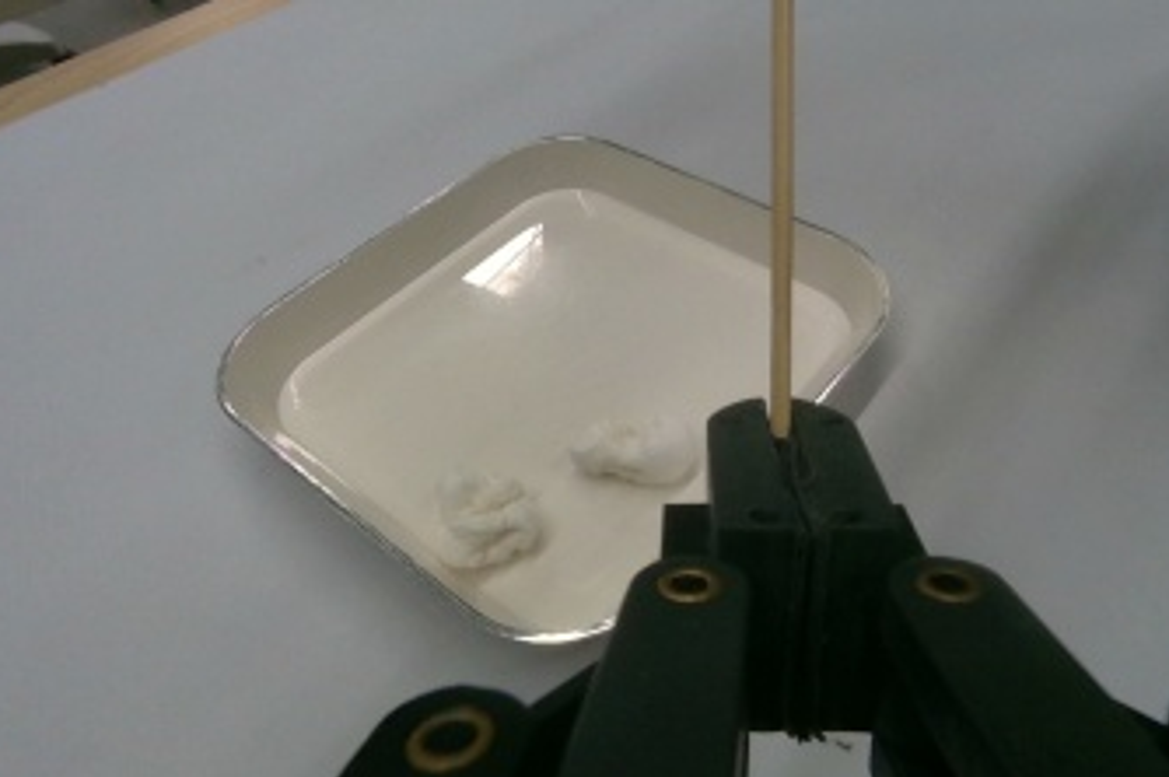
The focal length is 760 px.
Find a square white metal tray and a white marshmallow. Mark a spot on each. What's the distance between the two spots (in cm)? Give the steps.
Square white metal tray: at (551, 306), depth ≈ 24.2 cm
White marshmallow: at (638, 449), depth ≈ 19.8 cm
Gap in the image plane ≈ 5.4 cm
Depth gap = 24.2 - 19.8 = 4.4 cm
Straight-line distance = sqrt(gap in the image plane^2 + depth gap^2) = sqrt(5.4^2 + 4.4^2) = 7.0 cm
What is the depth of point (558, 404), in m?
0.218
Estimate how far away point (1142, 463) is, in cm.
19.8
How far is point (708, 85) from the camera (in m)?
0.327
